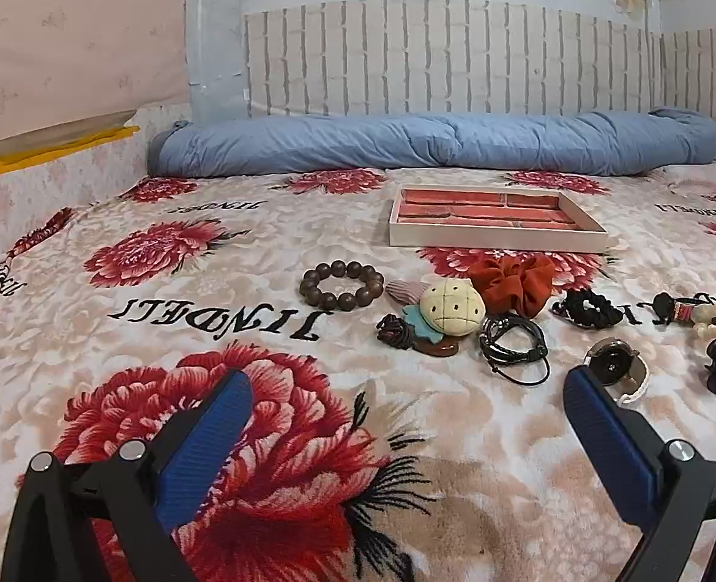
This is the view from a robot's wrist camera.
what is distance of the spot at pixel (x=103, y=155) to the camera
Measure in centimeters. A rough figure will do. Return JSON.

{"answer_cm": 88}

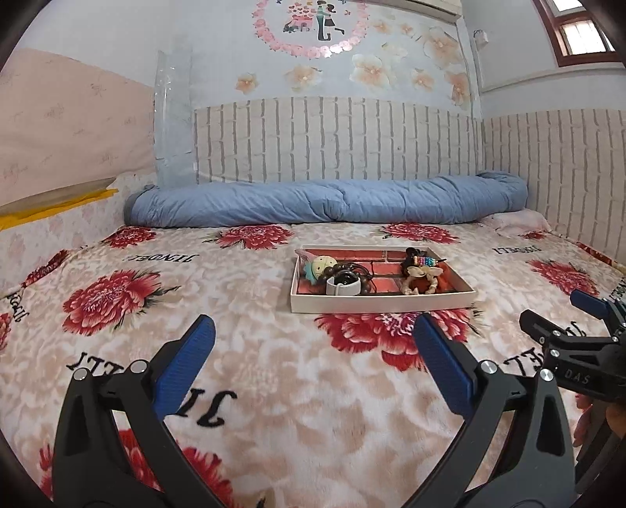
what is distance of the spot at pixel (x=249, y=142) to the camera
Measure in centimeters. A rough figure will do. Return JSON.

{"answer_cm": 122}

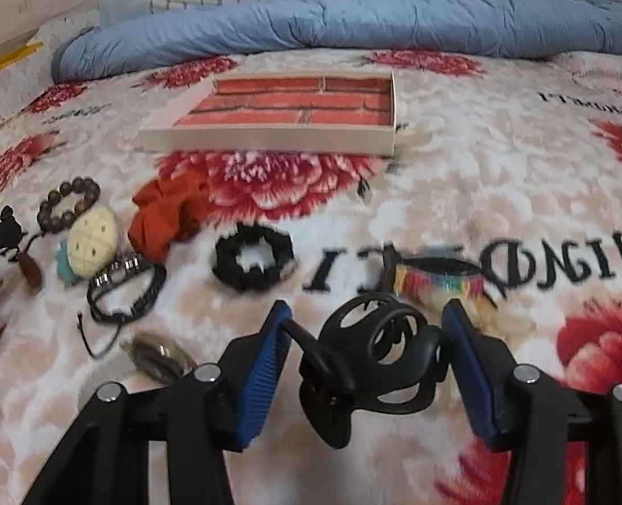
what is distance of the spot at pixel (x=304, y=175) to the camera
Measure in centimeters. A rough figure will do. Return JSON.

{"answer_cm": 36}

